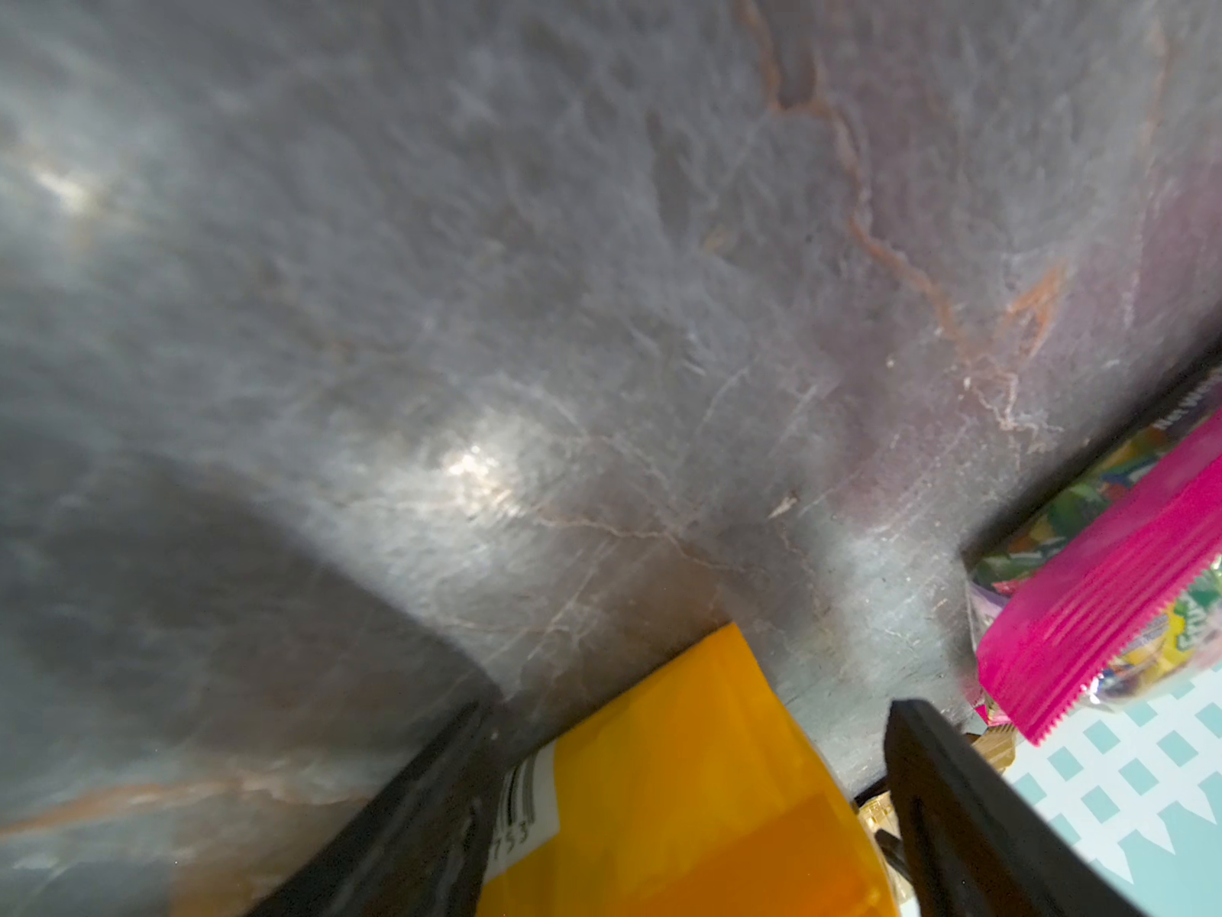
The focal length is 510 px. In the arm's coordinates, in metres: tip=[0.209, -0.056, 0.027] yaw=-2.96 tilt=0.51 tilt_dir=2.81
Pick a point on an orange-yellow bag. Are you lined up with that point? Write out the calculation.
Orange-yellow bag: pixel (680, 810)
Spot straight below the gripper: (685, 734)
Error right in the picture ≈ -0.006 m
Error up in the picture ≈ -0.003 m
Picture right, in the arm's axes = (cos(yaw), sin(yaw)) = (cos(-2.96), sin(-2.96)) = (-0.984, -0.181)
Picture up, in the arm's axes = (-sin(yaw), cos(yaw)) = (0.181, -0.984)
Move = error right * picture right + error up * picture up = -0.006 * (-0.984, -0.181) + (-0.003) * (0.181, -0.984) = (0.005, 0.004) m
Goal = tip + move = (0.209, -0.056) + (0.005, 0.004) = (0.214, -0.052) m
Length of the move = sqrt(0.005^2 + 0.004^2) = 0.006 m
Lined up (within 0.02 m)? 0.006 < 0.02, so yes
